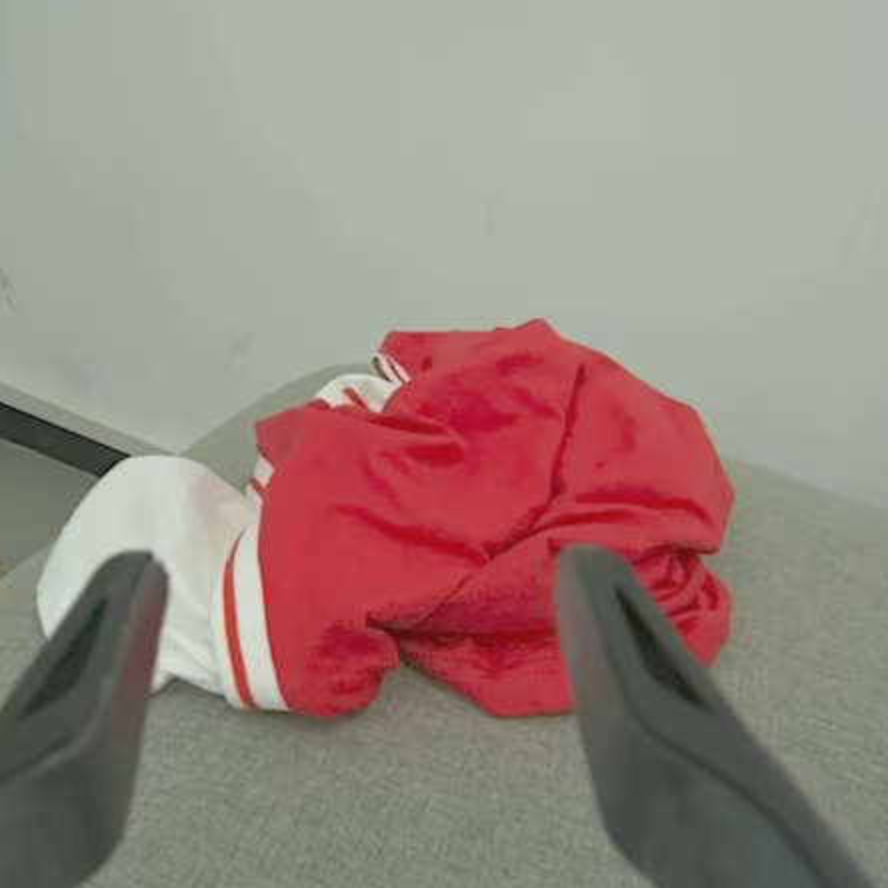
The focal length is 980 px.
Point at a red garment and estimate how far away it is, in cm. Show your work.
Pixel: (473, 463)
Edge pixels: (260, 515), (727, 520)
Apparent size = sqrt((727 - 260)^2 + (520 - 515)^2) = 467 px
Physical size: about 15.7 cm
Distance from the camera = focal length * physical size / apparent size = 980 * 15.7 / 467 = 32.9 cm
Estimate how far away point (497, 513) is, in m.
0.310
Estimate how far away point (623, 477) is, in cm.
32.4
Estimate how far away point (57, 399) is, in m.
1.025
